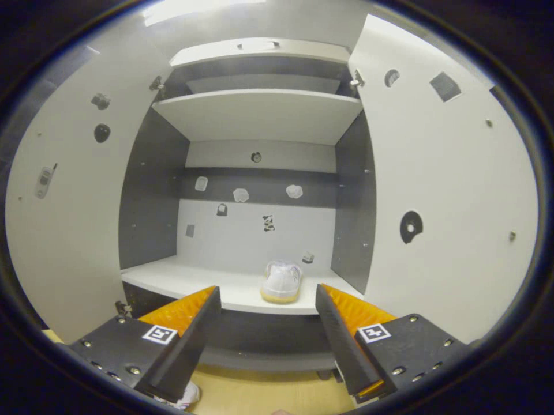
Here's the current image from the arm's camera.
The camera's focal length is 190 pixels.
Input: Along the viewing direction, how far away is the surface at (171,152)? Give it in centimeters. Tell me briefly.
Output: It's about 46.3 cm away.
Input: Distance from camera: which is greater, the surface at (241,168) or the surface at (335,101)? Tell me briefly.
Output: I think the surface at (241,168).
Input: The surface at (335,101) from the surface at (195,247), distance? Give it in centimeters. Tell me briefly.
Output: 60.2 cm
